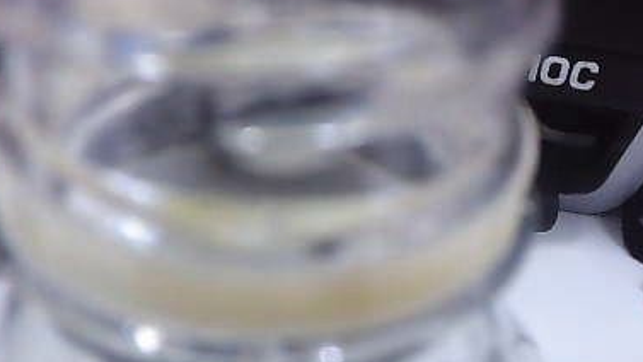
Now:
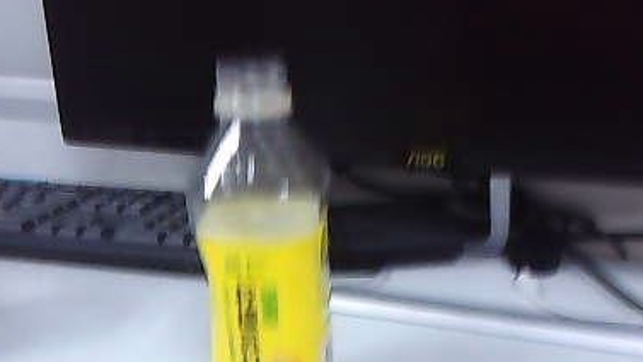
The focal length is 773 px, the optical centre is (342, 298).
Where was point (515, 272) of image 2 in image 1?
[638, 262]
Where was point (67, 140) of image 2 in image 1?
out of view
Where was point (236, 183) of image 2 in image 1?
out of view
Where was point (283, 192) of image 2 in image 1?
out of view
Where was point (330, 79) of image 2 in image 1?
out of view
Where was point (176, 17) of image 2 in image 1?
out of view
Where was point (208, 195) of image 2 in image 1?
out of view
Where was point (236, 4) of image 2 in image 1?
out of view
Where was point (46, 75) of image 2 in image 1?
out of view
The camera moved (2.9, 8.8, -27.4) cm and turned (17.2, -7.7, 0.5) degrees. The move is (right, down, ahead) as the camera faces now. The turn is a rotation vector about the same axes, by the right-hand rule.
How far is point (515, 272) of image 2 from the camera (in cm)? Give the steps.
Match in image 1: (638, 262)
Lens distortion: small
Corrected for the turn = (638, 262) rotated by (-17.2, 7.7, -0.5) degrees = (778, 501)
Disparity in x = 778 − 515 = 263 px
Pixels from centre = 778 − 342 = 436 px
Depth = (focal length × move right − pixels from centre × move ahead) / disparity = (773 × 2.9 − 436 × (-27.4)) / 263 = (2241.7 − (-11946.4)) / 263 = 14188.1 / 263 = 53.9 cm
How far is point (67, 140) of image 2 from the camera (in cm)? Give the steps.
Match in image 1: out of view, so can't triangulate
Estimated depth ≈ 56.7 cm
